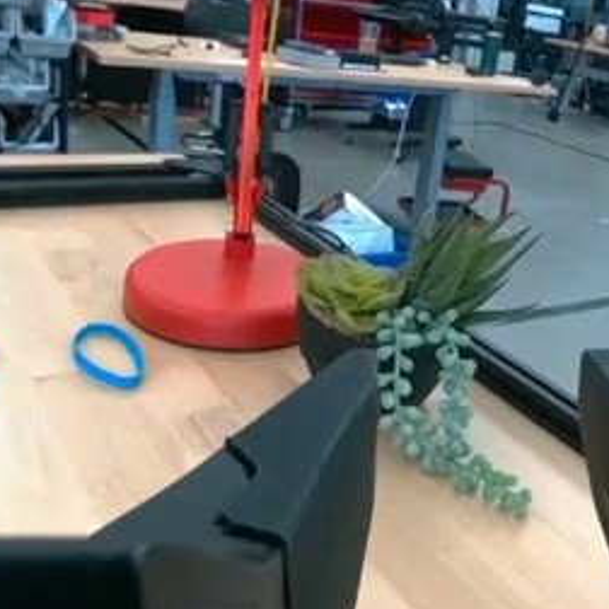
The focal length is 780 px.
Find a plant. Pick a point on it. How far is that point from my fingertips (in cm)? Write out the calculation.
Where the fingertips would meet: at (476, 378), depth ≈ 10.9 cm
Plant: at (351, 288), depth ≈ 44.4 cm
Forward = object depth − fingertip depth = 44.4 − 10.9 = 33.5 cm
Right of the fingertips ≈ -3.8 cm
Down from the fingertips ≈ 0.6 cm
Total distance = √(forward² + right² + down²) = √(33.5² + (-3.8)² + 0.6²) = 33.7 cm
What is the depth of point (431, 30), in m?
3.40
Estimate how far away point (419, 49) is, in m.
3.45
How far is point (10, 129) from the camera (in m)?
2.24
